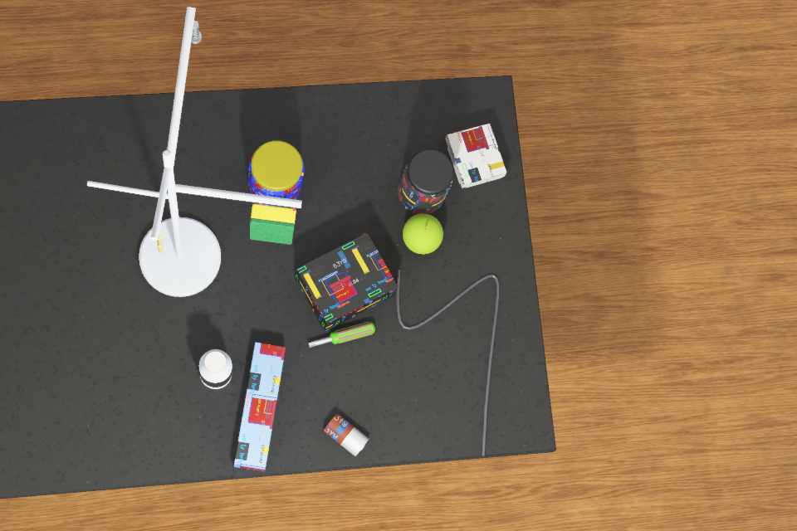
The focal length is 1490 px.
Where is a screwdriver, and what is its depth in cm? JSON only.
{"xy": [346, 334], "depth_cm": 223.5}
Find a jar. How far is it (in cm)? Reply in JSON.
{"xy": [426, 182], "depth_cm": 220.2}
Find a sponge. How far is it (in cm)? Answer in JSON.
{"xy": [272, 223], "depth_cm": 192.0}
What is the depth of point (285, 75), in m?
2.98
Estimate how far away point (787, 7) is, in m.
3.14
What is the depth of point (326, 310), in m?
2.19
